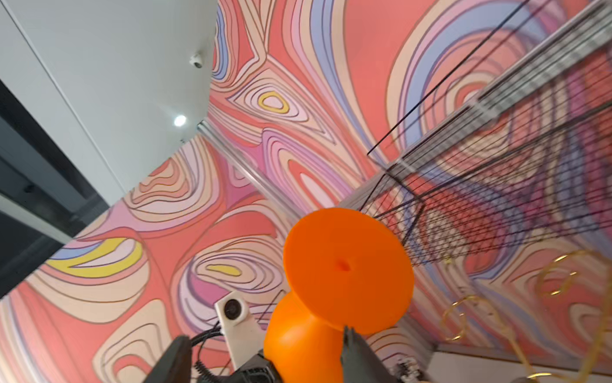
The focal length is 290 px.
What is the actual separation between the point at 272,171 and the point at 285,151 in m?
0.12

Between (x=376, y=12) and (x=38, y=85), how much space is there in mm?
1955

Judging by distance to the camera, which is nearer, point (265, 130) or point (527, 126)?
point (527, 126)

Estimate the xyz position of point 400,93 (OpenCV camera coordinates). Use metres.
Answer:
(0.148, -0.150, 0.501)

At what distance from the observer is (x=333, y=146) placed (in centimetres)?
67.1

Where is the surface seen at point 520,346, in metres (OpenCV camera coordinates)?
(0.445, 0.307, 0.711)

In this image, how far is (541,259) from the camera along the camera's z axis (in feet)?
1.79

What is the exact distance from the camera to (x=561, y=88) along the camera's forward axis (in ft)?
1.26

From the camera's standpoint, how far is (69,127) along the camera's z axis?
1802 mm

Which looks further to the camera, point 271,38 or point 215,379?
point 271,38

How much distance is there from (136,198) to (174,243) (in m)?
0.17

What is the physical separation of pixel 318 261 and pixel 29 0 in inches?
73.66

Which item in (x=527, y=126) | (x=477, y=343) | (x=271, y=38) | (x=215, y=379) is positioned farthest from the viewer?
(x=477, y=343)

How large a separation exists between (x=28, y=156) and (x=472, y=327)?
317.7cm

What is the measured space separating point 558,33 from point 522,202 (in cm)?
26.1

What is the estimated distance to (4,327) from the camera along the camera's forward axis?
598 millimetres

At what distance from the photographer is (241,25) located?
23.83 inches

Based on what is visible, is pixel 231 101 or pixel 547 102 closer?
pixel 547 102

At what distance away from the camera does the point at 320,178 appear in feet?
2.54

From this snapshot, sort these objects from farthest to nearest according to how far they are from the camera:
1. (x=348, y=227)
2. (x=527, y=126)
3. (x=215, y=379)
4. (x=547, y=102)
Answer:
(x=527, y=126)
(x=547, y=102)
(x=215, y=379)
(x=348, y=227)

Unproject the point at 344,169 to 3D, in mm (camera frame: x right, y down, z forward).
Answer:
(82, -48, 699)

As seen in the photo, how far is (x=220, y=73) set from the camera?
74.6cm

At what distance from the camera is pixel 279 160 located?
2.745 ft
